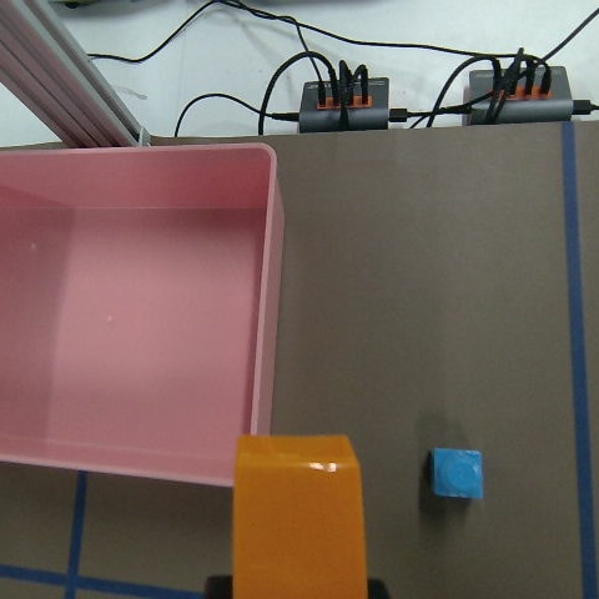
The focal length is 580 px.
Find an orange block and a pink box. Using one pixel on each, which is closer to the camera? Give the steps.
Orange block: at (298, 502), depth ≈ 14.2 cm
Pink box: at (76, 315), depth ≈ 53.3 cm
Depths: 14.2 < 53.3
Closer to the camera: orange block
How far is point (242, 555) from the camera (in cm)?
14.1
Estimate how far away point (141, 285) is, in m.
0.53
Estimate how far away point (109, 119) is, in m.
0.48
